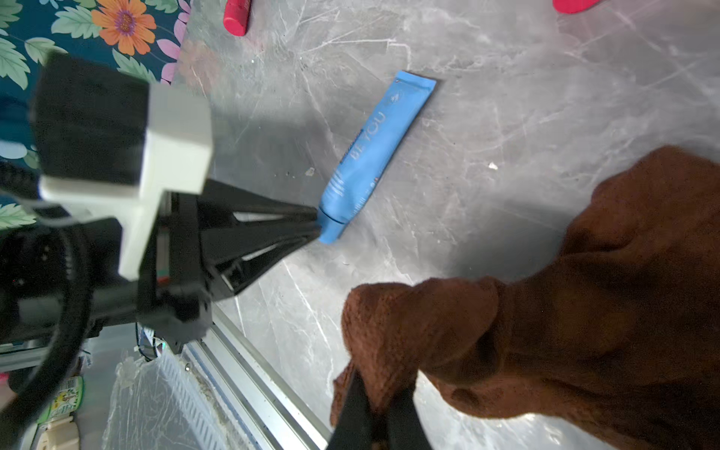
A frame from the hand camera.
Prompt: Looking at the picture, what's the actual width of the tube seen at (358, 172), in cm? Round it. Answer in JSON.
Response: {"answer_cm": 3}

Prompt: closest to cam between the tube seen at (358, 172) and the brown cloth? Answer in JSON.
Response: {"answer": "brown cloth"}

